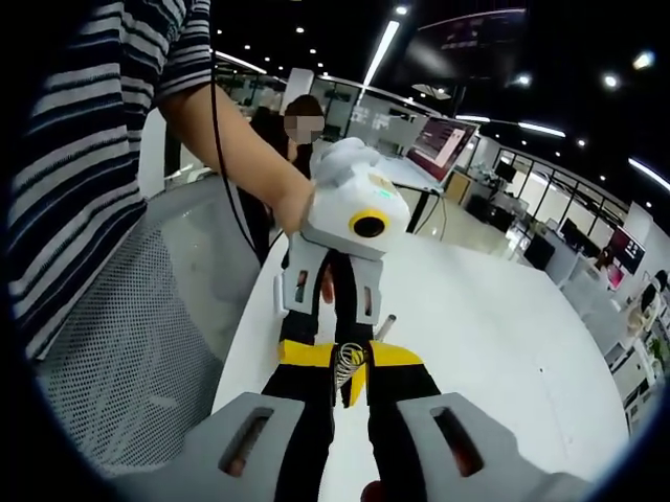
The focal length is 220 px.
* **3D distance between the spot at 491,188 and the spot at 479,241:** 194.0 centimeters
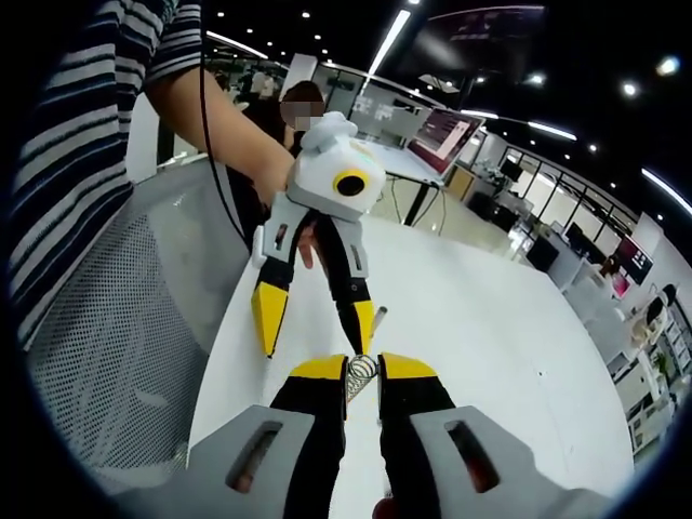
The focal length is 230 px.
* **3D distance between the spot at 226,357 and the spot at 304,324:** 11.4 centimeters
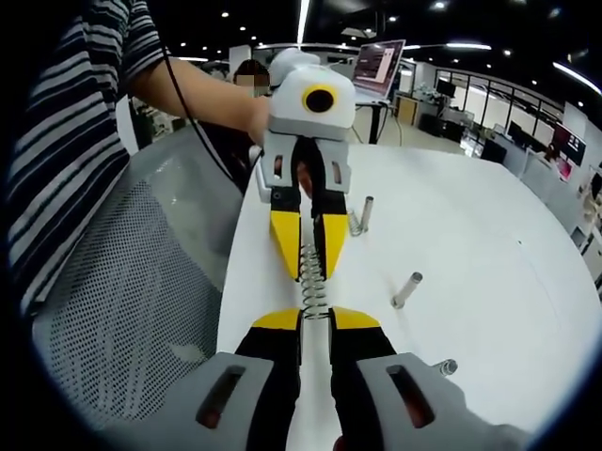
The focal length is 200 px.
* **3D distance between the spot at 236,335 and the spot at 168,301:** 8.5 centimeters
